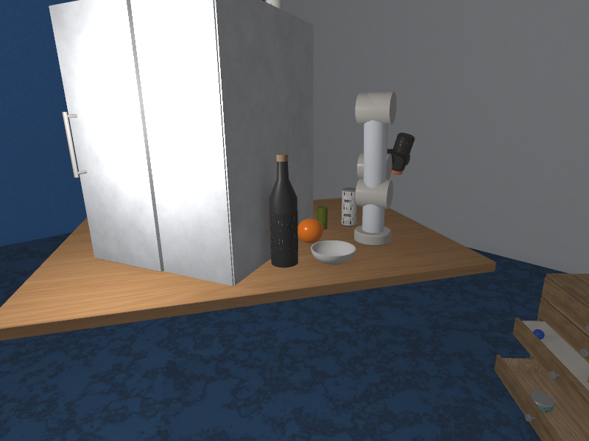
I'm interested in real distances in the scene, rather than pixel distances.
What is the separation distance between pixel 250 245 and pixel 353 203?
499mm

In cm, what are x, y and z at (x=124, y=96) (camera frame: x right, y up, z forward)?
(-40.1, 29.3, 89.0)

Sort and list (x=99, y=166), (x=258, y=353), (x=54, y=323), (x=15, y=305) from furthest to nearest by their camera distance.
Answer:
(x=258, y=353) > (x=99, y=166) > (x=15, y=305) > (x=54, y=323)

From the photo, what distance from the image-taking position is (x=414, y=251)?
112.5cm

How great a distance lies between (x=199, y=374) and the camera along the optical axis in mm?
1723

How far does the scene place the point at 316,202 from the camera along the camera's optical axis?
1.707 metres

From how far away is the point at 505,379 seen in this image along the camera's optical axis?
63.23 inches

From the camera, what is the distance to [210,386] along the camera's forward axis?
64.76 inches

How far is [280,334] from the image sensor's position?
2014mm

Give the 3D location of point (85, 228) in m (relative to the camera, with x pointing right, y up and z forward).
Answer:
(-0.771, -0.028, 1.388)

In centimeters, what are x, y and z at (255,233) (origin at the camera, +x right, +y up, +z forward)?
(-10.1, -3.4, 98.9)

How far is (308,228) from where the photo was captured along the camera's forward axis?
1.160m

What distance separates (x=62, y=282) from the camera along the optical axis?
954 millimetres

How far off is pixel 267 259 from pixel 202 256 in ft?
0.660

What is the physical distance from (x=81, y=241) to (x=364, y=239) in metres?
0.926

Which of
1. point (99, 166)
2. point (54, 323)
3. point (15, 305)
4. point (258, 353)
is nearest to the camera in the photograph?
point (54, 323)

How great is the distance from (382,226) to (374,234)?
4.4 cm

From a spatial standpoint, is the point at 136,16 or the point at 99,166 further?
the point at 99,166

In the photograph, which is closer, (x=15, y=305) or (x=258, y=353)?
(x=15, y=305)

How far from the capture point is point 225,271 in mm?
919

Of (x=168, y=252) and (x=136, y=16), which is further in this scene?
(x=168, y=252)

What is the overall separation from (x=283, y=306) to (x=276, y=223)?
1.404 m

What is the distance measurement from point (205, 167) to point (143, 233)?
0.279 metres
